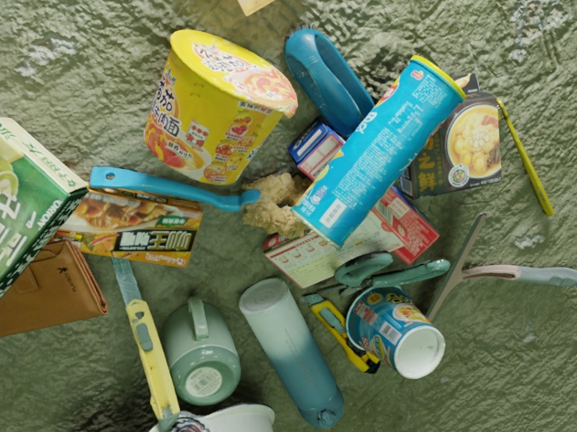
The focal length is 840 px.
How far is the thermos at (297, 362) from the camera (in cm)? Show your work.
Edges: (256, 283), (329, 428)
True size parallel to the image plane ≈ 20.5 cm
Size in the image = √((329 − 256)² + (428 − 283)²) = 162 px
Distance from the camera = focal length × true size / size in the image = 840 × 20.5 / 162 = 106.3 cm
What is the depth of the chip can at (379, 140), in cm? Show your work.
Edges: (443, 71), (313, 230)
True size parallel to the image plane ≈ 21.7 cm
Size in the image = √((443 − 313)² + (230 − 71)²) = 205 px
Distance from the camera = focal length × true size / size in the image = 840 × 21.7 / 205 = 88.9 cm
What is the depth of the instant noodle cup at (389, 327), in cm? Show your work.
Edges: (352, 301), (442, 358)
True size parallel to the image plane ≈ 13.3 cm
Size in the image = √((442 − 352)² + (358 − 301)²) = 107 px
Distance from the camera = focal length × true size / size in the image = 840 × 13.3 / 107 = 104.4 cm
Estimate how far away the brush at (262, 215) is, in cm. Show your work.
Edges: (91, 173), (307, 229)
True size parallel to the image plane ≈ 24.7 cm
Size in the image = √((307 − 91)² + (229 − 173)²) = 223 px
Distance from the camera = focal length × true size / size in the image = 840 × 24.7 / 223 = 93.0 cm
